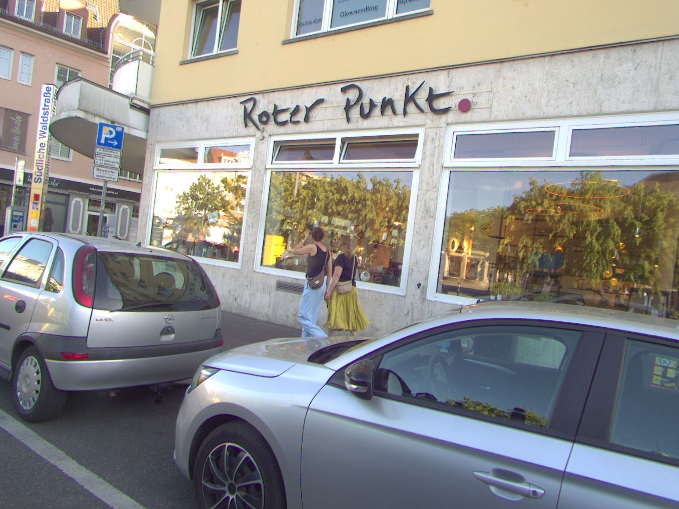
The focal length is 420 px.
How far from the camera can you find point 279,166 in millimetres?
8066

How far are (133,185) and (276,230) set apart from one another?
21.3m

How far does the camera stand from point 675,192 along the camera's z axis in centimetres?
817

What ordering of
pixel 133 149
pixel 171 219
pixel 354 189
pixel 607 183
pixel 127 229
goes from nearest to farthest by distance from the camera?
pixel 607 183, pixel 171 219, pixel 133 149, pixel 354 189, pixel 127 229

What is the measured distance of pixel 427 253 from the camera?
6.41m

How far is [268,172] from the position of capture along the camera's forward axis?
833 centimetres

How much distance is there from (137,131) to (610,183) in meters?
10.0

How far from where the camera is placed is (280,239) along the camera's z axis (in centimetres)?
874

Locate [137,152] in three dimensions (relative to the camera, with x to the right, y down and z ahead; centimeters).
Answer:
(-569, -278, 1207)

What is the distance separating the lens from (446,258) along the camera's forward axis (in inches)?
261

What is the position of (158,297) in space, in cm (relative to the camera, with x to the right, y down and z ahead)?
(-155, 35, 364)

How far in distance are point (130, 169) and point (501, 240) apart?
13.2 m

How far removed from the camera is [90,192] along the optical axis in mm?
24933

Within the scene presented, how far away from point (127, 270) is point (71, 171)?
25.2 m

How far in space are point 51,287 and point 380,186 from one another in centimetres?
969

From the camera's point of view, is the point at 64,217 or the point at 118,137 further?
the point at 64,217

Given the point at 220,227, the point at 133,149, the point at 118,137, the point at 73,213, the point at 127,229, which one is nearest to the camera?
the point at 118,137

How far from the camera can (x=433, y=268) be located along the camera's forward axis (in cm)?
638

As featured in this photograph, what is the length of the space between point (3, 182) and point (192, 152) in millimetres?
17828

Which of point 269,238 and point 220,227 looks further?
point 220,227

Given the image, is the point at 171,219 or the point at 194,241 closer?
the point at 194,241

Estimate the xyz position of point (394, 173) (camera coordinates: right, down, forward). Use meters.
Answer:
(0.94, -1.33, 7.18)

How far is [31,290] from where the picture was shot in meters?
3.49
